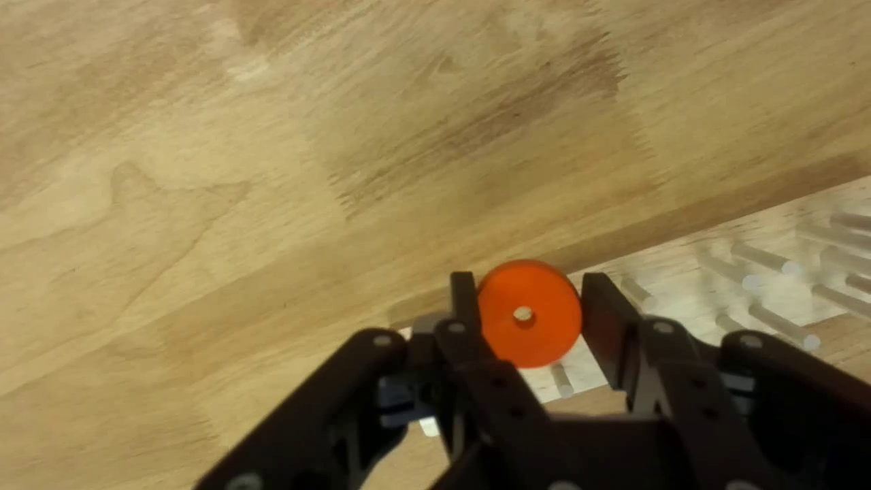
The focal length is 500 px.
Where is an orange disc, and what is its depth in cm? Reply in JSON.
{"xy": [544, 292], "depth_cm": 16.3}
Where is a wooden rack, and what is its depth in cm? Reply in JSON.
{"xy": [681, 272], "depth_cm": 22.1}
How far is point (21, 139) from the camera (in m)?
0.230
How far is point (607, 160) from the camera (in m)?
0.218
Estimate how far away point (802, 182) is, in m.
0.216
